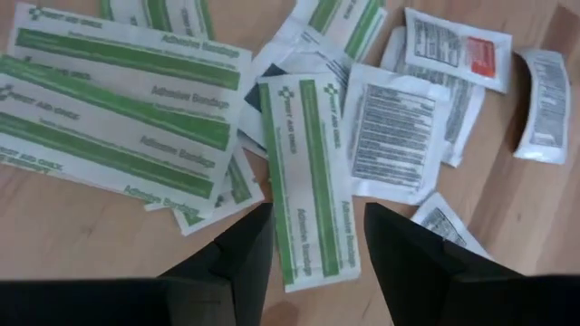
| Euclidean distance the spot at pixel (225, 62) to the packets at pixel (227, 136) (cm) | 2.9 |
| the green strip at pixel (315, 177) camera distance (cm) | 12.6 |
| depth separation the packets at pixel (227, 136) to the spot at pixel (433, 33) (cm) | 2.9 |
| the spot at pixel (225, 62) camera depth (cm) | 11.4 |
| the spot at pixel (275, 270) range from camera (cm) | 12.2 |
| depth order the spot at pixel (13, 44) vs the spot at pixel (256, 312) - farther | spot at pixel (13, 44) |
